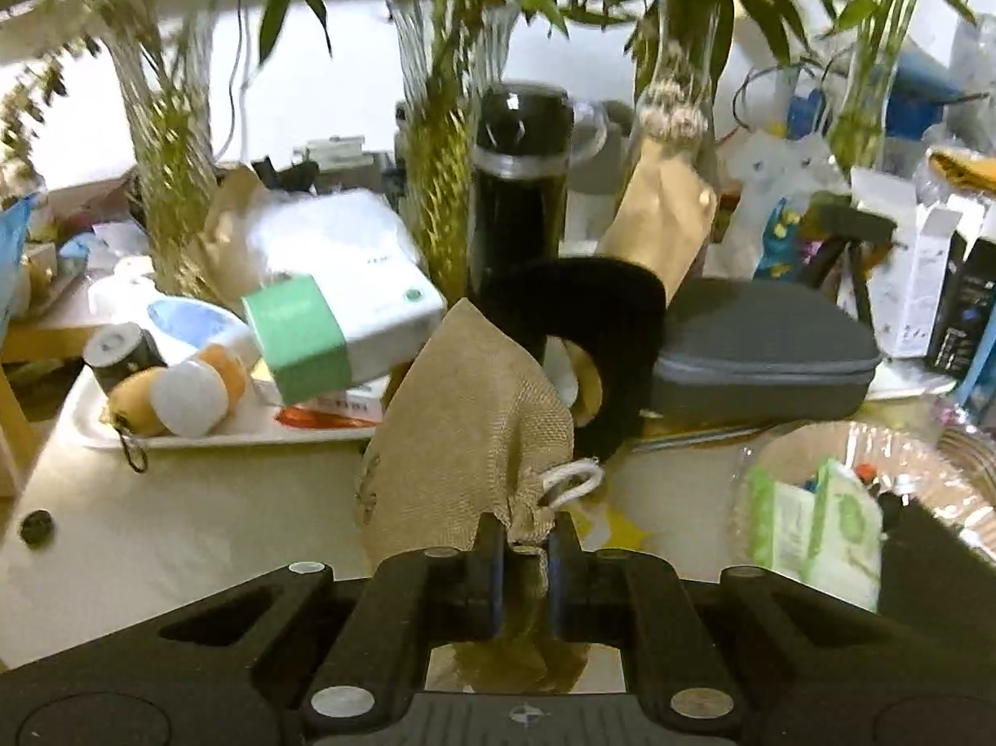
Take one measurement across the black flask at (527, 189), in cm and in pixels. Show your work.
Actual size ≈ 6.2 cm
Endpoints: (472, 184), (566, 193)
Apparent size = √((566 − 472)² + (193 − 184)²) = 94 px
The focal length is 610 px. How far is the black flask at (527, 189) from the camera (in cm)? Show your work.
Distance = focal length × actual size ÷ apparent size = 610 × 6.2 ÷ 94 = 40.2 cm
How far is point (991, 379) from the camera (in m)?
0.480
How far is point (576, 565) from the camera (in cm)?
9.8
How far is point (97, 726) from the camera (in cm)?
4.3
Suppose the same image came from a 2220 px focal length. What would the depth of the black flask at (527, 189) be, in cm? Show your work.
Distance = focal length × actual size ÷ apparent size = 2220 × 6.2 ÷ 94 = 146.4 cm
